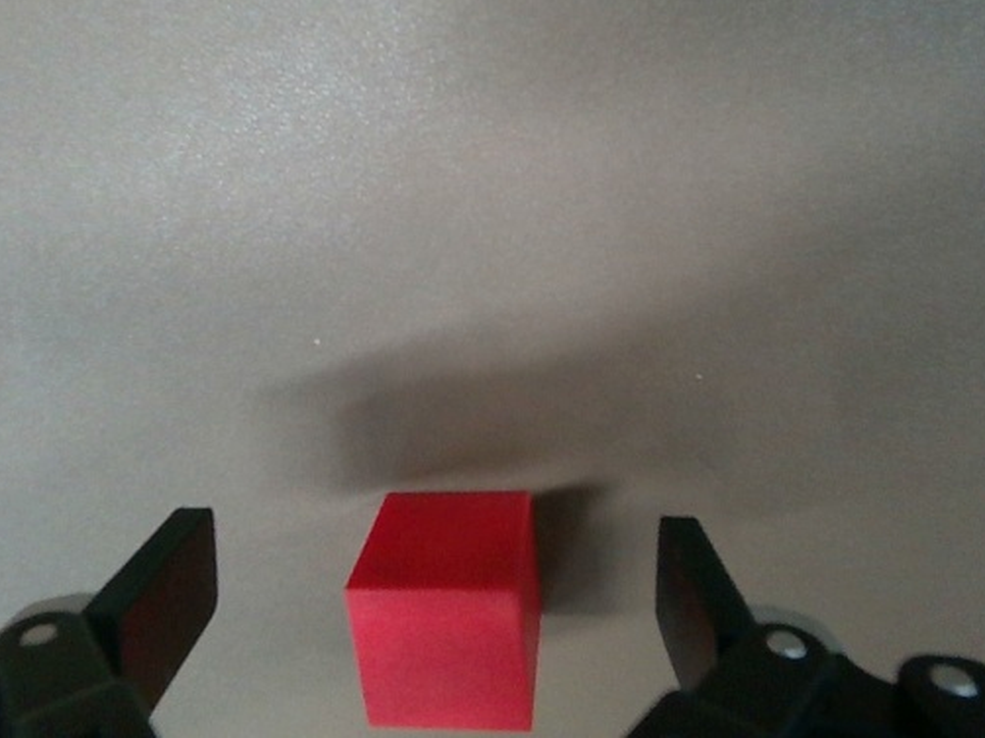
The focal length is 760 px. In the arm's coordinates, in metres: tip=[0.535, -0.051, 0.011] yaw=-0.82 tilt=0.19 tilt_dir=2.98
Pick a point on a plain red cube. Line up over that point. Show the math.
Plain red cube: at (446, 605)
Spot straight below the gripper: (437, 562)
Offset right in the image ≈ 0.005 m
Offset up in the image ≈ -0.002 m
Image right, in the arm's axes = (cos(yaw), sin(yaw)) = (cos(-0.82), sin(-0.82)) = (0.682, -0.731)
Image up, in the arm's axes = (-sin(yaw), cos(yaw)) = (0.731, 0.682)
Move = offset right × image right + offset up × image up = 0.005 × (0.682, -0.731) + (-0.002) × (0.731, 0.682) = (0.002, -0.005) m
Target = tip + move = (0.535, -0.051) + (0.002, -0.005) = (0.537, -0.056) m
Length of the move = √(0.002² + (-0.005)²) = 0.005 m
Lined up already (within 0.02 m)? 0.005 < 0.02, so yes
